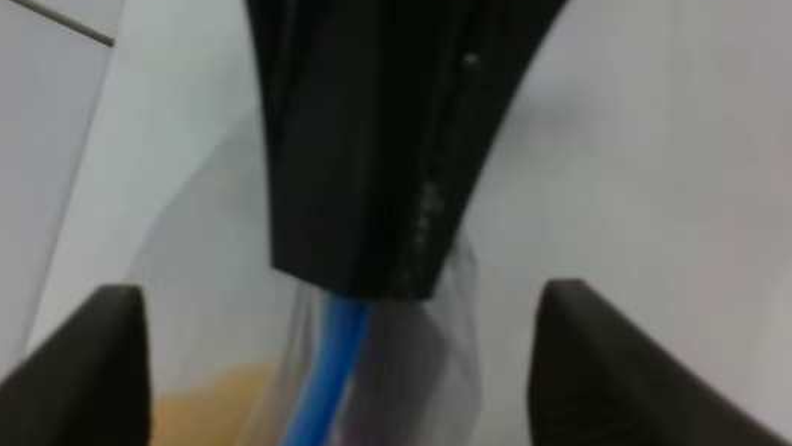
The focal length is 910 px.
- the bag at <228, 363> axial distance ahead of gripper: 21.0 centimeters
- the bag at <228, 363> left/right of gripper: left
